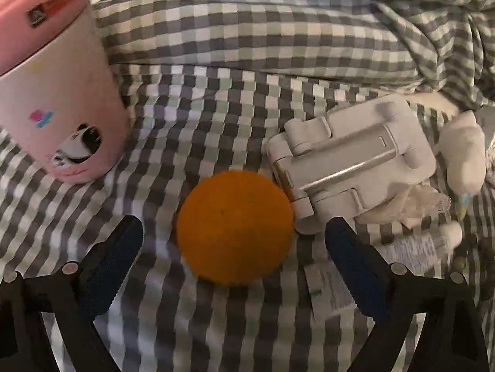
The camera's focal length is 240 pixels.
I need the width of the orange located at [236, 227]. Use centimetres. Looks like 5.3 cm.
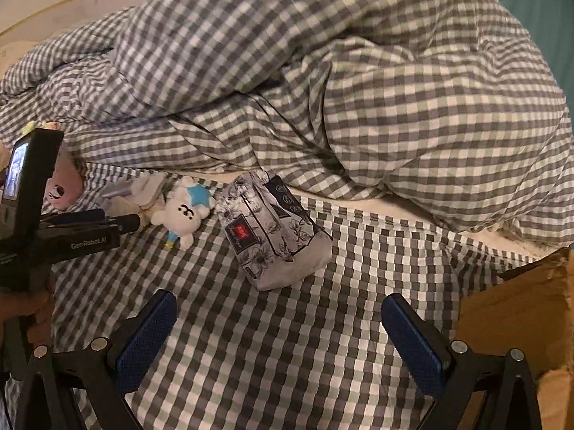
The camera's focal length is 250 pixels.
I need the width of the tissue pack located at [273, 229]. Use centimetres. Looks like 8.2 cm.
